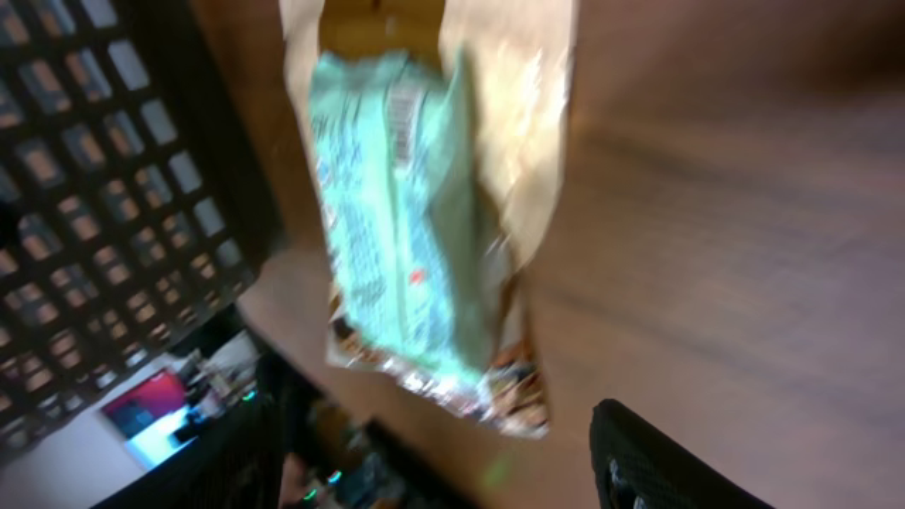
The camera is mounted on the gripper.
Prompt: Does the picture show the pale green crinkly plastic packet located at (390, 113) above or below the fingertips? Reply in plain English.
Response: The pale green crinkly plastic packet located at (390, 113) appears above the fingertips in the picture.

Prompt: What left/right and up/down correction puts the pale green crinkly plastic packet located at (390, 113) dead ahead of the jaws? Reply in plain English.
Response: Before approaching the pale green crinkly plastic packet located at (390, 113), the arm must first move 1.9 cm to the left and 5.0 cm up.

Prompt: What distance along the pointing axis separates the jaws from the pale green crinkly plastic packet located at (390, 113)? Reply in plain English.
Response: Along where the gripper points, the separation between its tips and the pale green crinkly plastic packet located at (390, 113) is 8.3 cm.

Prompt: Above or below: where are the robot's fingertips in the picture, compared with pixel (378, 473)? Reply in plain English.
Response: The robot's fingertips appear above pixel (378, 473) in the picture.

